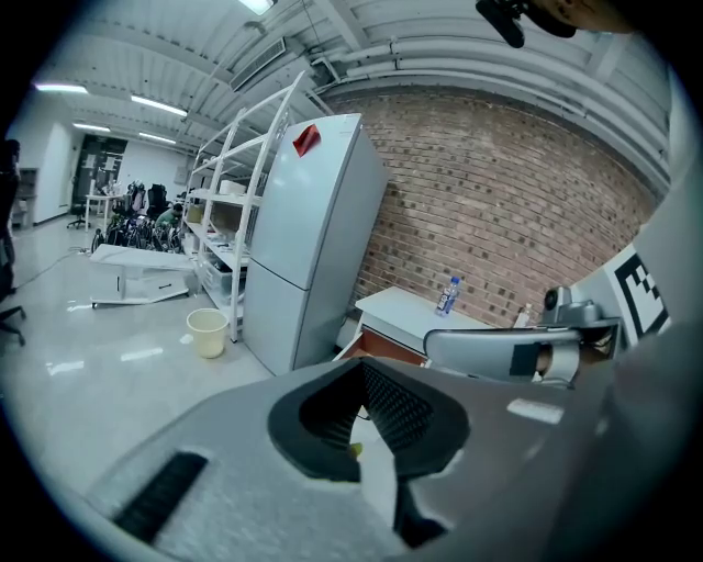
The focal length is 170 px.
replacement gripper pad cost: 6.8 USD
How far would I have to move to get from the spot at 204,225 to the drawer at 379,346 in a straight line? Measure in meters.
around 1.881 metres
How far back from the lens is the spot at 282,361? Measure in meters.
around 0.857 metres
What is the depth value of the drawer at 379,346? Measure in meters.
around 0.676 metres
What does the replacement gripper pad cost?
The replacement gripper pad costs 6.8 USD.
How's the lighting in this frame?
Bright indoor ceiling lights, cool tint
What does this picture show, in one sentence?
It's a fisheye gripper-camera view of a lab-like room with a fridge, shelving and a white cabinet against a brick wall.
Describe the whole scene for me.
A wide fisheye view of an indoor workspace with a brick wall, a tall light-colored fridge and white metal shelving. A low white cabinet with a bottle on top sits by the wall, and a bin stands on the shiny floor. The gripper fills the bottom of the frame, and more equipment is visible in the back left.
